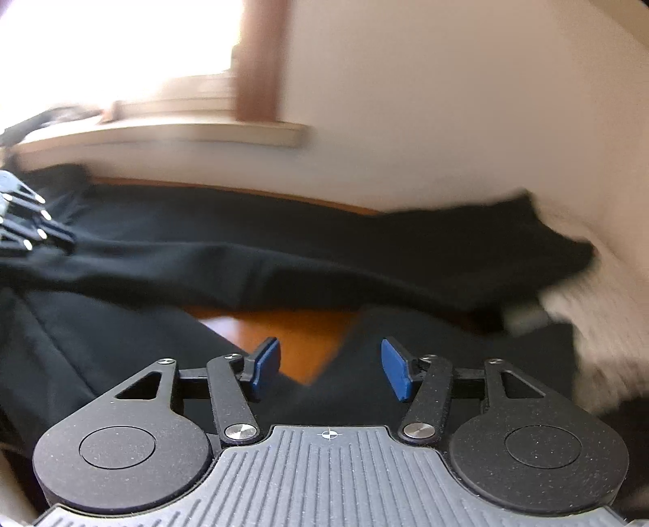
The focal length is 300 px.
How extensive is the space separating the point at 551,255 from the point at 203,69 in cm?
59.8

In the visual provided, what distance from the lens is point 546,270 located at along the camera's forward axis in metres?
0.230

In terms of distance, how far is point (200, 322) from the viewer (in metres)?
0.215

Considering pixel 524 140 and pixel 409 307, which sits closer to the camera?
pixel 409 307

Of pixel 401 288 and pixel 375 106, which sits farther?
pixel 375 106

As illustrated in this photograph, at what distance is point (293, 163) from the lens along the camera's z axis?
0.407 meters

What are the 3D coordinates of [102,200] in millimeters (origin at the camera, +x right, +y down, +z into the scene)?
(-328, -105, 325)

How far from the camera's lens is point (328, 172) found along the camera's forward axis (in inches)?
16.09

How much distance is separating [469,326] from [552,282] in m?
0.092

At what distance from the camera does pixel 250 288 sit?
24.2 cm

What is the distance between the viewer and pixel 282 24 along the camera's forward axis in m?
0.282

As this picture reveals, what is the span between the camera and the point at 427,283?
262mm

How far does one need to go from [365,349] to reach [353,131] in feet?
0.963

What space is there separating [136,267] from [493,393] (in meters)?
0.281

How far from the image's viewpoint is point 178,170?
16.91 inches

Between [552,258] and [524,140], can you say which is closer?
[552,258]

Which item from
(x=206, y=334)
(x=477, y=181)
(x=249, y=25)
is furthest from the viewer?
(x=477, y=181)

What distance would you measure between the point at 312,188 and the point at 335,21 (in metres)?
0.244

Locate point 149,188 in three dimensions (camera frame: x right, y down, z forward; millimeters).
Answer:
(-258, -120, 352)

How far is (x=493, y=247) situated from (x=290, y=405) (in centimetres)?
24.8

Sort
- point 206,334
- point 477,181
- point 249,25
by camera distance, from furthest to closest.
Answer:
point 477,181 > point 249,25 > point 206,334

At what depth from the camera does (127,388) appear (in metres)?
0.062

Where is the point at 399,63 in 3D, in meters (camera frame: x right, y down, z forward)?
(0.083, -0.268, 0.307)
